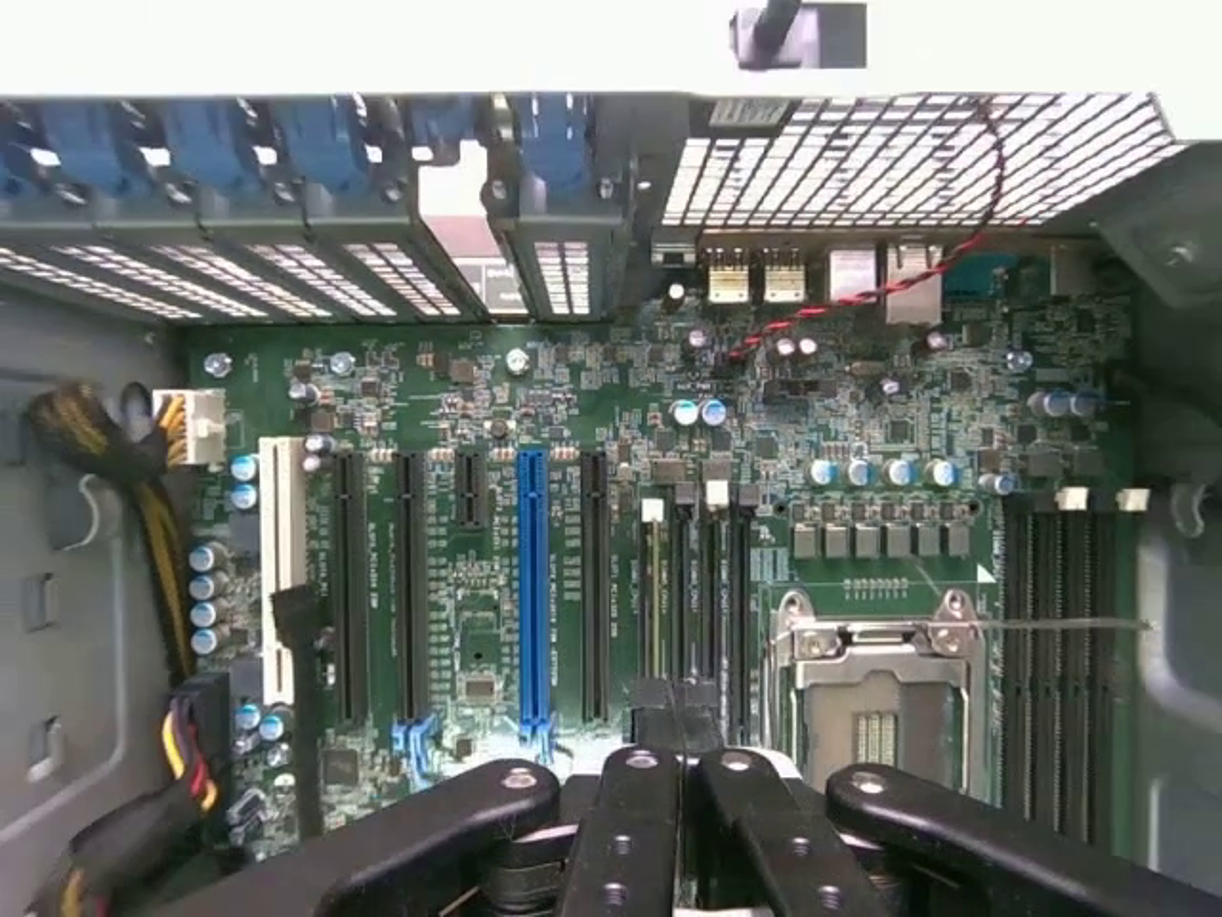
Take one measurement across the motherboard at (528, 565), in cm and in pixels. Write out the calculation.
Real size ~ 31.6 cm
Opposite edges: (195, 576), (1132, 547)
Size in the image = sqrt((1132 - 195)**2 + (576 - 547)**2) = 937 px
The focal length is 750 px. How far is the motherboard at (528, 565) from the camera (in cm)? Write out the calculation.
Distance = focal length * real size / size in the image = 750 * 31.6 / 937 = 25.3 cm
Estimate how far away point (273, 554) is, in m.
0.237
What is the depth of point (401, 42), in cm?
10.1
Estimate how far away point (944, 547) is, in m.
0.252
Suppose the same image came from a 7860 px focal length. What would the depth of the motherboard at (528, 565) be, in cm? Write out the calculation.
Distance = focal length * real size / size in the image = 7860 * 31.6 / 937 = 265.1 cm
